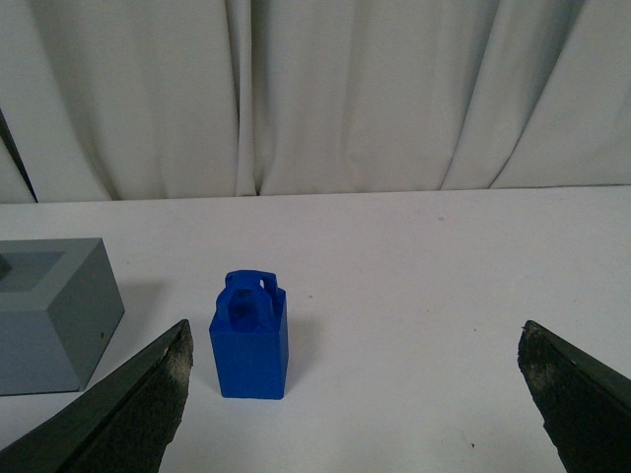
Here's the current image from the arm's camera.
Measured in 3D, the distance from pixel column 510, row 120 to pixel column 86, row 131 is 22.8 inches.
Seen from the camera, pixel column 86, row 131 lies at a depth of 20.1 inches.
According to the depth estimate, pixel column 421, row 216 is 21.5 inches from the camera.
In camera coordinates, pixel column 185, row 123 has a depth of 19.9 inches.
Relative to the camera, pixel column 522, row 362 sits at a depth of 3.9 inches.
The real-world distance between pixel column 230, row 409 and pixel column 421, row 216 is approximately 14.6 inches.
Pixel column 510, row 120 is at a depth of 21.7 inches.
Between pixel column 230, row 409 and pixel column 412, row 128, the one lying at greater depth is pixel column 412, row 128.
